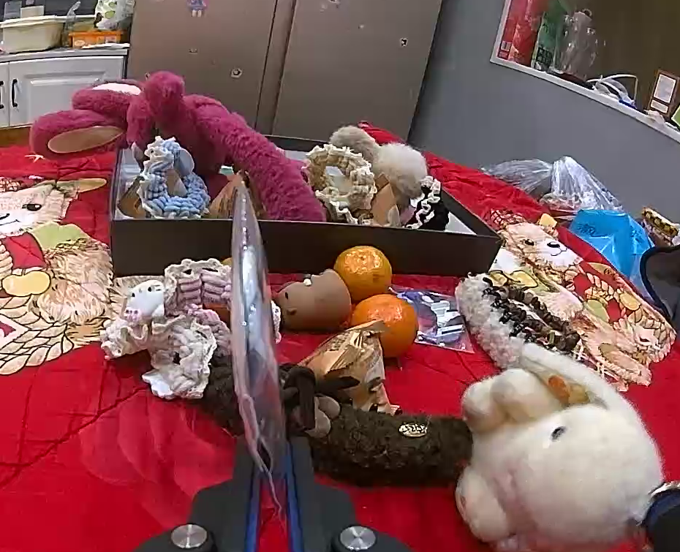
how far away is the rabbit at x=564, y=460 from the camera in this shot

Maybe 13.1 cm.

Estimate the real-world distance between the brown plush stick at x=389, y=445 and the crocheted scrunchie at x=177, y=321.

About 10.7 cm.

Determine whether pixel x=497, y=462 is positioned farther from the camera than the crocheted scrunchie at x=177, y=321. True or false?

False

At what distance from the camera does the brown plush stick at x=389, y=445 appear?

17.5 cm or so.

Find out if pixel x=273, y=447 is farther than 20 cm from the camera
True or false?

False

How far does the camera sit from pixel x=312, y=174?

Roughly 37.9 cm from the viewpoint.

